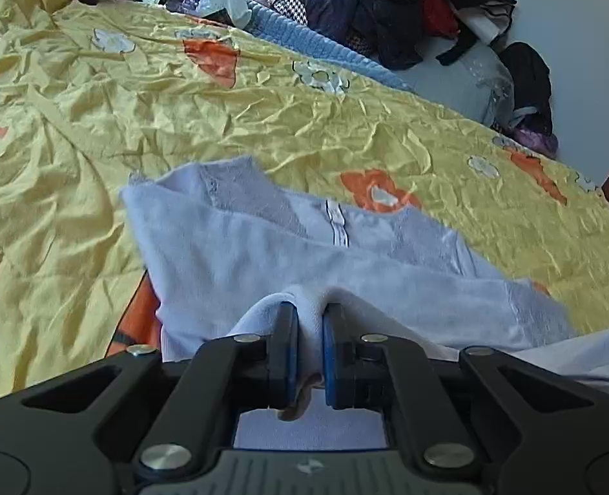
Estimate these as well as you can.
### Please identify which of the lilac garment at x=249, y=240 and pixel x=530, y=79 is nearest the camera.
The lilac garment at x=249, y=240

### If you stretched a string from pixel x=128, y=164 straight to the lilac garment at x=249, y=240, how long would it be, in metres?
0.127 metres

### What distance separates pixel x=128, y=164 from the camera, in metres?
0.389 metres

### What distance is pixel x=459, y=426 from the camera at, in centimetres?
6.8 centimetres

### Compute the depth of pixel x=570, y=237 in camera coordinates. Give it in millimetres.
640 millimetres

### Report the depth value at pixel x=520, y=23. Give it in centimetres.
186.0 centimetres

